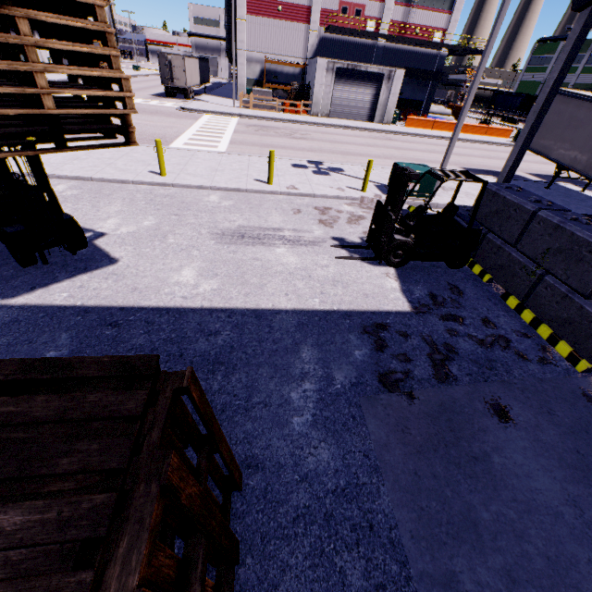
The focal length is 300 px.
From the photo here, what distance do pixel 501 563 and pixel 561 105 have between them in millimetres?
20667

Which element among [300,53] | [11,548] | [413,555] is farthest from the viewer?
[300,53]

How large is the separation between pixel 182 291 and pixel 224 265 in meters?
1.24

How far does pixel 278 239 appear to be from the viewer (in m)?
8.09

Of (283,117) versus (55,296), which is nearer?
(55,296)

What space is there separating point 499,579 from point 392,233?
651cm

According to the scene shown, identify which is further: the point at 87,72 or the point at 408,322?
the point at 408,322

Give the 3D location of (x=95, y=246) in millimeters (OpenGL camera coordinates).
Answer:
(-4606, 1138, -6809)

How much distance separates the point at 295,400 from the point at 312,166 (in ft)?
41.6

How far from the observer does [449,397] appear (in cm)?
425

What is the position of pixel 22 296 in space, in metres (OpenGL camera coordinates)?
(-4.84, -0.01, -5.25)

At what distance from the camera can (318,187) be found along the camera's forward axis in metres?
11.7

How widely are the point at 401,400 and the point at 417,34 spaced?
138ft

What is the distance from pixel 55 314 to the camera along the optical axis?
4992mm

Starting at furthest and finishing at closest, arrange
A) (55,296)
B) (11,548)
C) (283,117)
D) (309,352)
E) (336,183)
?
1. (283,117)
2. (336,183)
3. (55,296)
4. (309,352)
5. (11,548)

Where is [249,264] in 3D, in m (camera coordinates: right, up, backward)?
(-1.09, 0.75, -6.91)

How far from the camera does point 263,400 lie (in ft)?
13.5

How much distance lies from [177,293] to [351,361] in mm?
3539

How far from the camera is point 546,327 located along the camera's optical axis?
19.4 ft

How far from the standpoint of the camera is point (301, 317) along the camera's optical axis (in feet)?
18.3

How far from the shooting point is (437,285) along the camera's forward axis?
7051 millimetres

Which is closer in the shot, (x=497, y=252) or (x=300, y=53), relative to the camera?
(x=497, y=252)

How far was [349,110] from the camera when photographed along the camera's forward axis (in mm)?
31734
